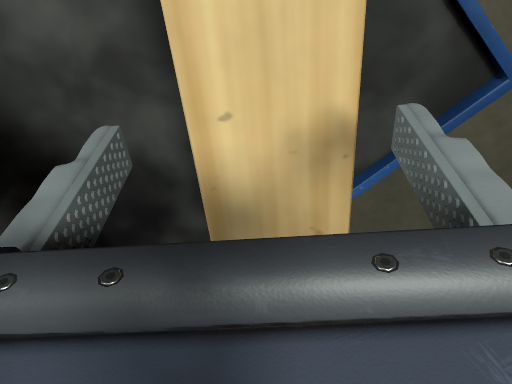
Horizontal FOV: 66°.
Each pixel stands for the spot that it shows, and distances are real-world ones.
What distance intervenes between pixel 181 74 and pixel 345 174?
0.10 metres

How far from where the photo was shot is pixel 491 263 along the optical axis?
0.226 ft

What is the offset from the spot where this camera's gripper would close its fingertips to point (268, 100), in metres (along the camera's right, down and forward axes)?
(0.006, -0.024, 0.038)

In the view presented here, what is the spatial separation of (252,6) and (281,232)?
0.14m

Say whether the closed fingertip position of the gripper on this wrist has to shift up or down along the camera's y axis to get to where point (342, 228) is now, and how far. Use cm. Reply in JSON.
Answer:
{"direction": "down", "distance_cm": 4.6}

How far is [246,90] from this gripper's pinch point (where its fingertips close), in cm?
4.5

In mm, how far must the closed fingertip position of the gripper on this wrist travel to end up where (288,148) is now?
57

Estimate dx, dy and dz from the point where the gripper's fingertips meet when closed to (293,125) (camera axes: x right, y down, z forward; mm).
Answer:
(19, -12, 46)

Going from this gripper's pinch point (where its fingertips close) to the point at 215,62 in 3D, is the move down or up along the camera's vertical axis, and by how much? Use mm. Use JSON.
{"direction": "up", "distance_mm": 39}

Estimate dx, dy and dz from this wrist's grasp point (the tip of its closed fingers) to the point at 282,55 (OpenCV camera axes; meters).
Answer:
(0.012, -0.042, 0.024)

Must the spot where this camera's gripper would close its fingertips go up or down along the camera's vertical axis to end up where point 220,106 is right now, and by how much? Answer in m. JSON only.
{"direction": "up", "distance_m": 0.021}

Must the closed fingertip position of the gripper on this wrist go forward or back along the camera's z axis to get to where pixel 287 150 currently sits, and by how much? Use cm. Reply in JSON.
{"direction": "forward", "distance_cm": 5.5}

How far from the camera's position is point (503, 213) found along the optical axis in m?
0.10

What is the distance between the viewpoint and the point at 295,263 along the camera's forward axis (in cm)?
7.3

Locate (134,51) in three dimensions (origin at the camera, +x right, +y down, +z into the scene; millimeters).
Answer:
(-78, -91, 255)

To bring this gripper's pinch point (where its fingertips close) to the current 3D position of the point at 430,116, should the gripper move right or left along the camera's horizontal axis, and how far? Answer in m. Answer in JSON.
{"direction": "right", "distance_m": 0.062}

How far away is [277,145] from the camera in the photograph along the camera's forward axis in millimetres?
215

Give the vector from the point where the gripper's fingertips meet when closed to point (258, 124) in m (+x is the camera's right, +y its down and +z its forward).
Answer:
(0.001, -0.013, 0.046)

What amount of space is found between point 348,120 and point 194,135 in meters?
0.08

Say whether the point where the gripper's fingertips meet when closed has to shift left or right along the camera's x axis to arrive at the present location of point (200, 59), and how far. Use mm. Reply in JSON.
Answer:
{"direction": "left", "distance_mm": 27}
